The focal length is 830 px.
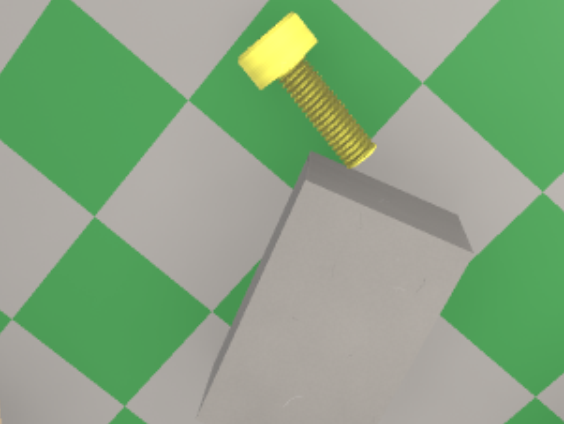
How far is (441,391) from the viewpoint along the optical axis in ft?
0.822

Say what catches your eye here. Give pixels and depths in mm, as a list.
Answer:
- block (334, 318): 212 mm
- bolt (304, 85): 213 mm

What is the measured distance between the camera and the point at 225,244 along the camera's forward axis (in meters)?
0.242

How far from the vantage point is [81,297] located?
250 millimetres

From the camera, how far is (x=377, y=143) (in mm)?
230

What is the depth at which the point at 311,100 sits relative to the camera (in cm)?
21.6

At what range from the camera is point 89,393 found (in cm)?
26.0

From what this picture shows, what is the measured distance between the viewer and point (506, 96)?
0.224 m

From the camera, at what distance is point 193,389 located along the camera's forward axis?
0.257 metres
